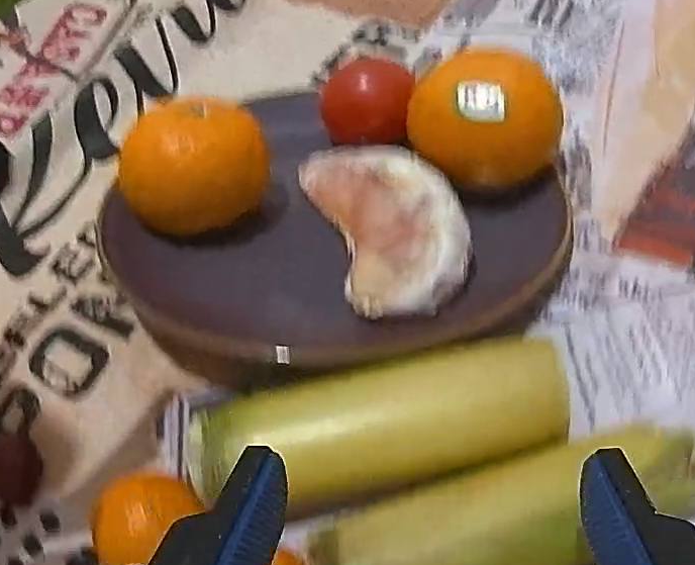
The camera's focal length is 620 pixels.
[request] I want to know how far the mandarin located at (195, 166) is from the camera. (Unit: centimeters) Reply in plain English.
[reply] The distance from the camera to the mandarin located at (195, 166) is 23.1 centimeters.
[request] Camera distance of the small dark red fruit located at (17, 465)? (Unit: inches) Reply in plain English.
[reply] The depth of the small dark red fruit located at (17, 465) is 7.6 inches.
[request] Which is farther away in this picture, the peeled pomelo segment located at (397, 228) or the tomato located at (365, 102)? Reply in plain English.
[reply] Of the peeled pomelo segment located at (397, 228) and the tomato located at (365, 102), the more distant from the viewpoint is the tomato.
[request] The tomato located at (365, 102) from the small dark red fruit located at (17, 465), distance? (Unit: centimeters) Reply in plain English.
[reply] Between the tomato located at (365, 102) and the small dark red fruit located at (17, 465), the distance is 20.7 centimeters.
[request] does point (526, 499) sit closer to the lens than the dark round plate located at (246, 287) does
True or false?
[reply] true
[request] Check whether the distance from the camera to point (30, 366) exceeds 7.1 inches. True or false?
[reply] true
